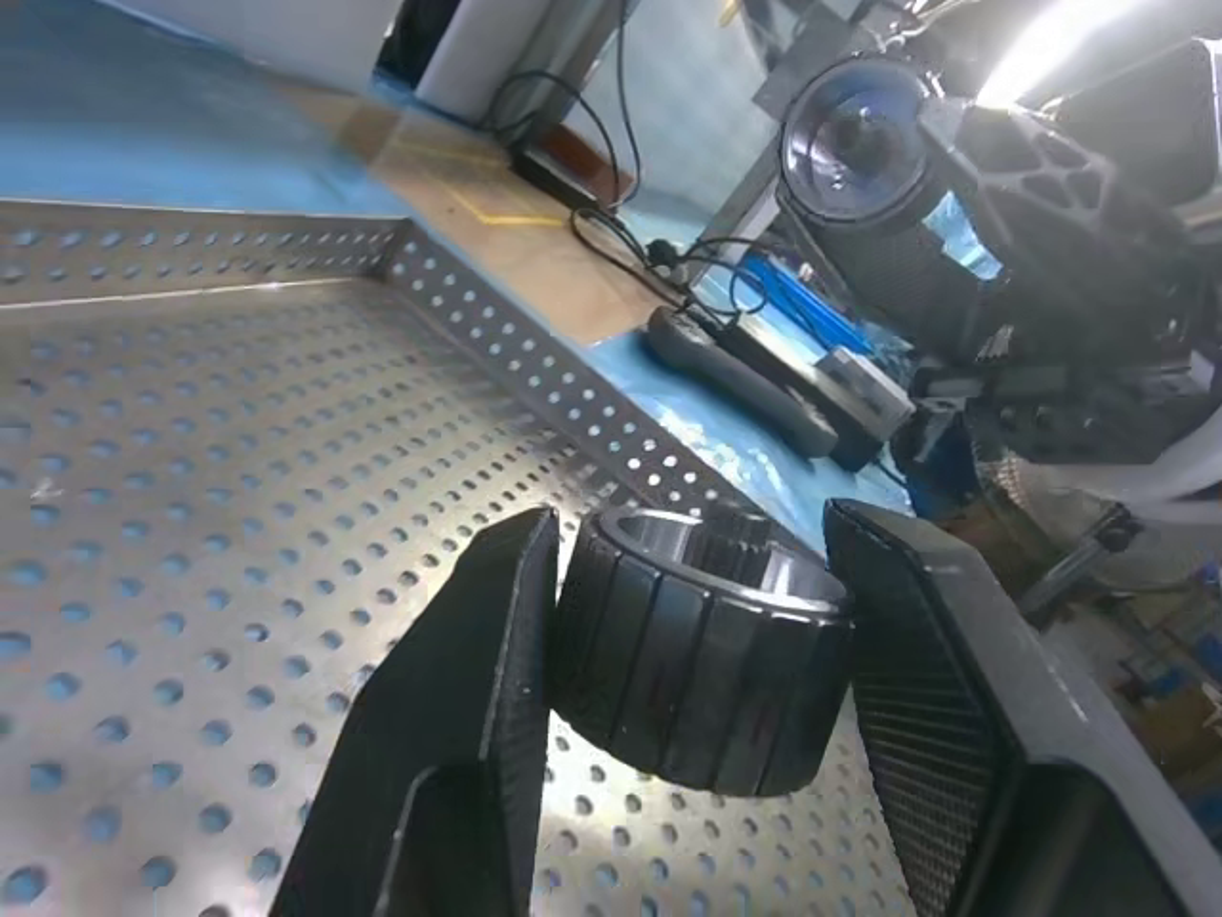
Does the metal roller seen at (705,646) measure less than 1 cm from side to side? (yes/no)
no
